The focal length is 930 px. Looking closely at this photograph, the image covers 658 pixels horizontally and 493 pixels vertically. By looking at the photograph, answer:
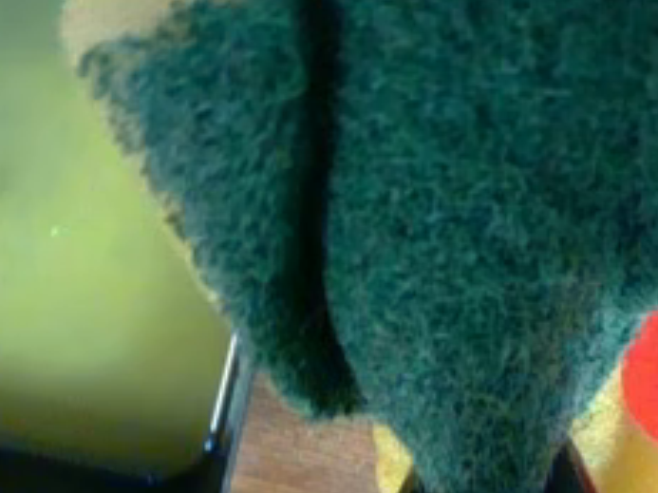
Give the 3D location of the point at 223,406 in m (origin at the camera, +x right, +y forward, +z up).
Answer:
(-0.025, 0.245, -0.039)

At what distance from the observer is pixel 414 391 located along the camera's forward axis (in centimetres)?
7.4

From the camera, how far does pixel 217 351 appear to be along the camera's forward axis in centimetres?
24.2

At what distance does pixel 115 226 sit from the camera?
0.234 m

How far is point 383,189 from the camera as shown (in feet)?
0.224

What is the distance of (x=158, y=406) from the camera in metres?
0.248

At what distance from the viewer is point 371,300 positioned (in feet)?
0.237

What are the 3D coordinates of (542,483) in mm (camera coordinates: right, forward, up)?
(18, 77, -20)

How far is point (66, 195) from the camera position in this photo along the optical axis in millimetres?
233

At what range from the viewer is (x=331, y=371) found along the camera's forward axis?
0.080m

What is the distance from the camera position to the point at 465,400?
0.241 feet

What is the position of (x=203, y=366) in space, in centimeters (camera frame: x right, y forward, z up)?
(-3.0, 24.3, -2.9)
